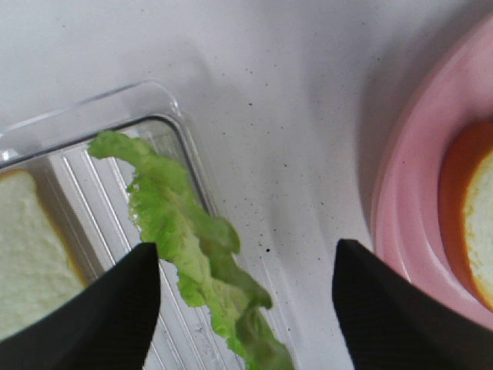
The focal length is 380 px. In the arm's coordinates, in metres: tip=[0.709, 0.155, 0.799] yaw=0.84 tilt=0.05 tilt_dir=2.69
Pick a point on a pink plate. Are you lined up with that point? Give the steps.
Pink plate: pixel (456, 96)
Going straight down, the gripper lands at: (244, 191)
Error right in the image ≈ 0.088 m
Error up in the image ≈ 0.048 m
Image right, in the arm's axes = (cos(yaw), sin(yaw)) = (cos(0.84), sin(0.84)) = (0.667, 0.745)
Image up, in the arm's axes = (-sin(yaw), cos(yaw)) = (-0.745, 0.667)
Move = error right · image right + error up · image up = 0.088 · (0.667, 0.745) + 0.048 · (-0.745, 0.667) = (0.023, 0.098) m
Target = tip + move = (0.709, 0.155) + (0.023, 0.098) = (0.732, 0.253) m
Length of the move = √(0.023² + 0.098²) = 0.101 m
Lined up (within 0.02 m)? 0.101 ≥ 0.02, so no
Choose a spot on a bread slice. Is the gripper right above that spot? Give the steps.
Bread slice: pixel (466, 175)
Going straight down, the gripper lands at: (244, 191)
Error right in the image ≈ 0.091 m
Error up in the image ≈ 0.018 m
Image right, in the arm's axes = (cos(yaw), sin(yaw)) = (cos(0.84), sin(0.84)) = (0.667, 0.745)
Image up, in the arm's axes = (-sin(yaw), cos(yaw)) = (-0.745, 0.667)
Move = error right · image right + error up · image up = 0.091 · (0.667, 0.745) + 0.018 · (-0.745, 0.667) = (0.047, 0.080) m
Target = tip + move = (0.709, 0.155) + (0.047, 0.080) = (0.756, 0.235) m
Length of the move = √(0.047² + 0.080²) = 0.093 m
Lined up (within 0.02 m)? 0.093 ≥ 0.02, so no
